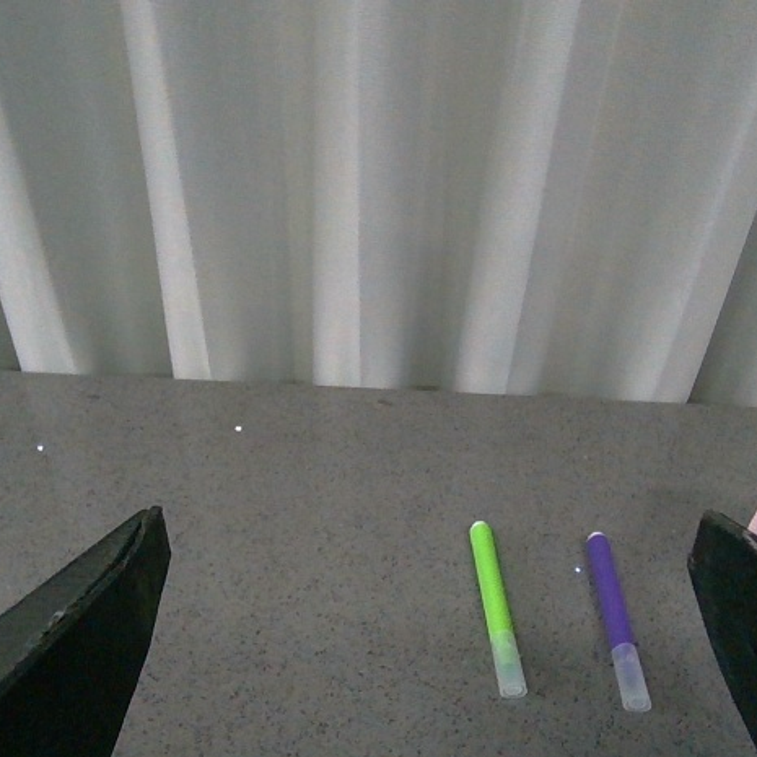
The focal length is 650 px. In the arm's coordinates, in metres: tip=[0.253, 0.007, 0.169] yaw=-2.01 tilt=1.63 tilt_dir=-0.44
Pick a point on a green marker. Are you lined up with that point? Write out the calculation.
Green marker: pixel (492, 595)
Going straight down, the gripper lands: below the picture
Error right in the picture ≈ 0.083 m
Error up in the picture ≈ 0.236 m
Picture right, in the arm's axes = (cos(yaw), sin(yaw)) = (cos(-2.01), sin(-2.01)) = (-0.425, -0.905)
Picture up, in the arm's axes = (-sin(yaw), cos(yaw)) = (0.905, -0.425)
Move = error right * picture right + error up * picture up = 0.083 * (-0.425, -0.905) + 0.236 * (0.905, -0.425) = (0.178, -0.175) m
Goal = tip + move = (0.253, 0.007) + (0.178, -0.175) = (0.431, -0.168) m
Length of the move = sqrt(0.178^2 + (-0.175)^2) = 0.250 m
Lined up (within 0.02 m)? 0.250 >= 0.02, so no
